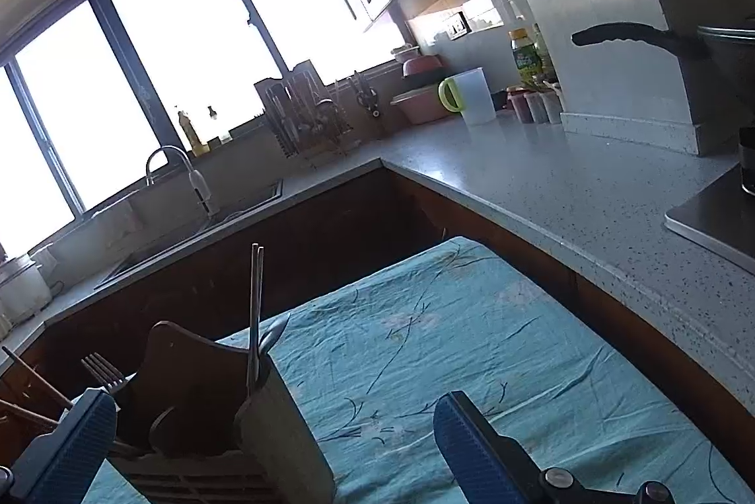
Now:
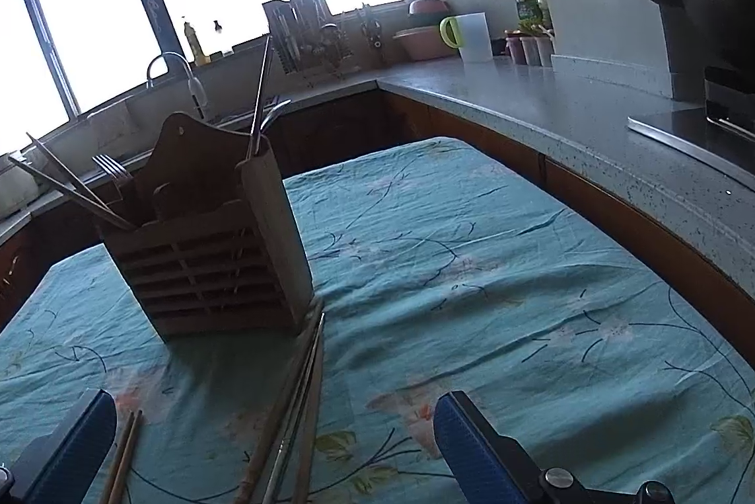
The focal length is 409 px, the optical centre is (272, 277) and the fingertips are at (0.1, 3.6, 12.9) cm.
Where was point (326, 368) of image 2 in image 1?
out of view
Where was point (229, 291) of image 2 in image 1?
out of view
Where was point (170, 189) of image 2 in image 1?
[169, 420]
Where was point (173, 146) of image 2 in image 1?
[166, 359]
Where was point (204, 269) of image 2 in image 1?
[215, 497]
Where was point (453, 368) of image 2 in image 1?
out of view
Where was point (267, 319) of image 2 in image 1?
out of view
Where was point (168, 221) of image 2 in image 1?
[170, 459]
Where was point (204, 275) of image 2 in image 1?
[216, 501]
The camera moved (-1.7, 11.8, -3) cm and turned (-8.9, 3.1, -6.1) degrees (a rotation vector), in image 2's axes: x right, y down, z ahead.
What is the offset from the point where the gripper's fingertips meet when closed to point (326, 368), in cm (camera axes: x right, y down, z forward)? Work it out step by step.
Same point in image 1: out of view, so can't triangulate
Depth ≈ 27.7 cm
Right of the camera ≈ 3.8 cm
Down from the camera ≈ 6.3 cm
Offset = (right, down, depth) - fingertips = (3.8, 6.3, 27.7) - (0.1, 3.6, 12.9) = (3.7, 2.7, 14.8) cm
Would closing now pinch that exact spot? no
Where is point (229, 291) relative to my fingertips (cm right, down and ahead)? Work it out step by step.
Same point in image 1: out of view, so can't triangulate
Depth ≈ 32.1 cm
Right of the camera = (x - centre x) × depth / focal length = (229 - 272) × 32.1 / 409 = -3.4 cm
Down from the camera = (y - centre y) × depth / focal length = (291 - 277) × 32.1 / 409 = 1.1 cm
Offset = (right, down, depth) - fingertips = (-3.4, 1.1, 32.1) - (0.1, 3.6, 12.9) = (-3.5, -2.5, 19.2) cm
Would closing now pinch that exact spot? no
